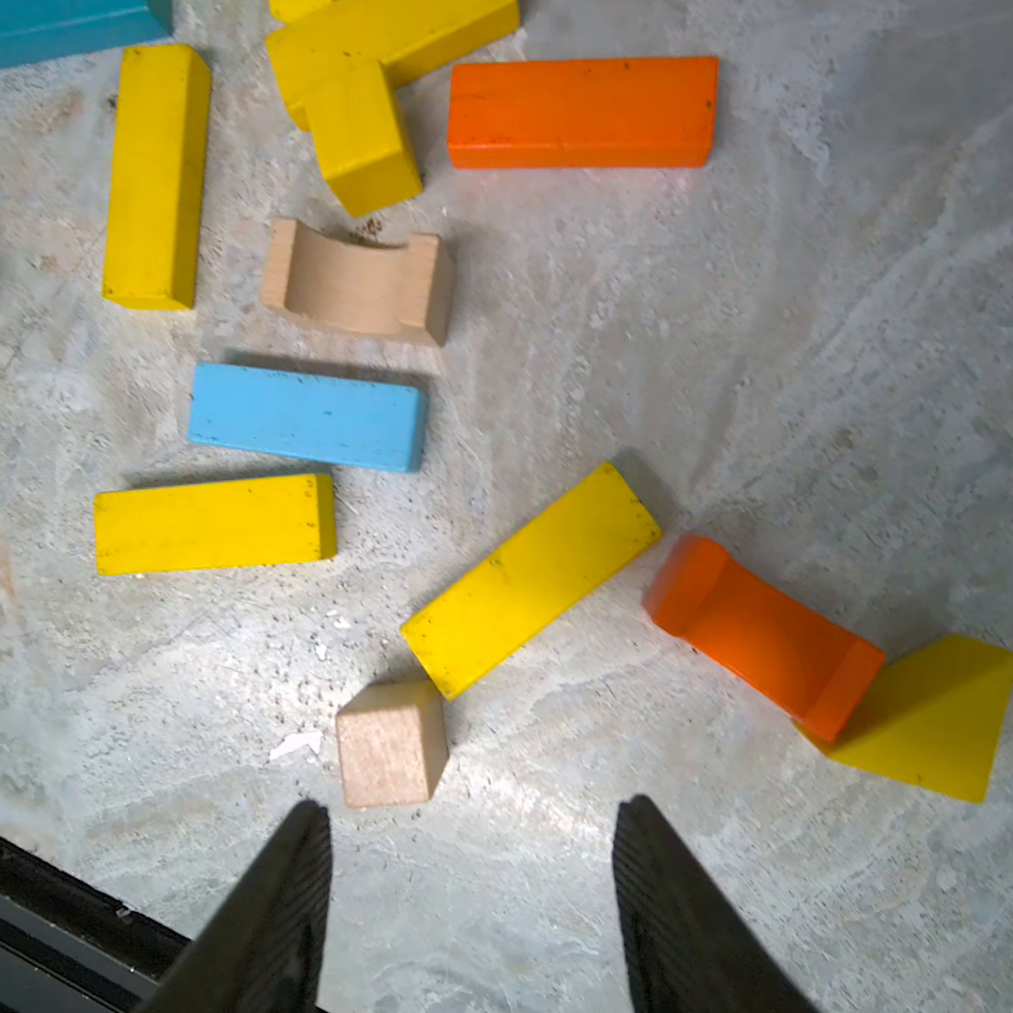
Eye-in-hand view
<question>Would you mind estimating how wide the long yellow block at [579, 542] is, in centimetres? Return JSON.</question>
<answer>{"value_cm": 2.9}</answer>
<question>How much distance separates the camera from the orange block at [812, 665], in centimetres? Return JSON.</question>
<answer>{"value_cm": 17.7}</answer>
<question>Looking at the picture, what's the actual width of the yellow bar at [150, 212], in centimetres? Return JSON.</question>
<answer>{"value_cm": 3.3}</answer>
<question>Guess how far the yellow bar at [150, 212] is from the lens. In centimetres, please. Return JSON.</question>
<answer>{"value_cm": 22.3}</answer>
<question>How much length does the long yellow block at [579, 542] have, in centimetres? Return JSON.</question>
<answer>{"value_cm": 9.0}</answer>
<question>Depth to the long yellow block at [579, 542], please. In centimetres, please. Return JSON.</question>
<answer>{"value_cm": 19.8}</answer>
